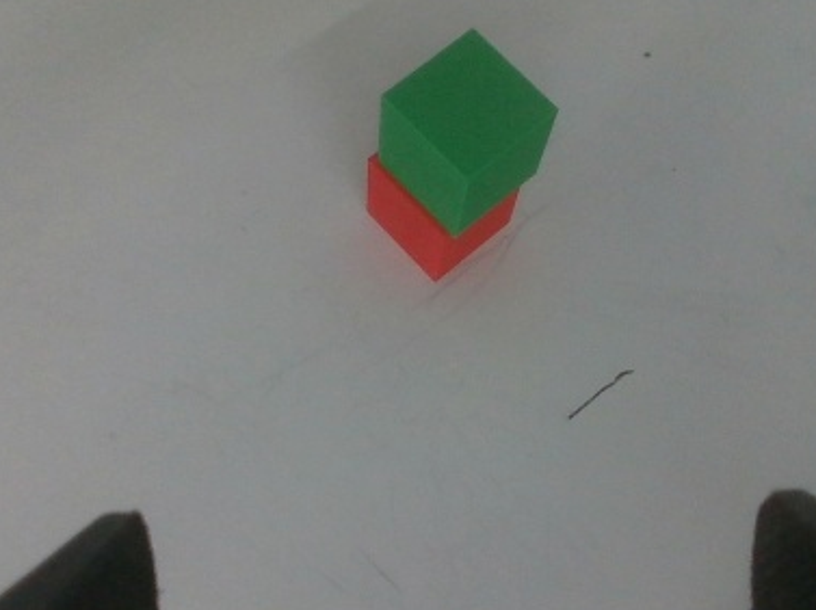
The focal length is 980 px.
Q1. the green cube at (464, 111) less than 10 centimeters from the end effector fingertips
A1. nope

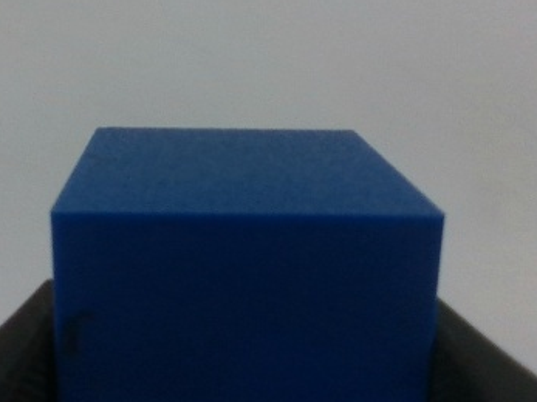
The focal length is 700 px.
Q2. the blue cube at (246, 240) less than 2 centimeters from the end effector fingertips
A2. nope

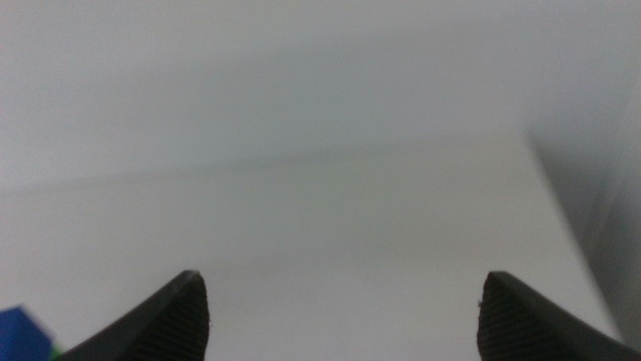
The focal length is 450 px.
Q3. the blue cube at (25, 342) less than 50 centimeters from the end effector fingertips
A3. yep

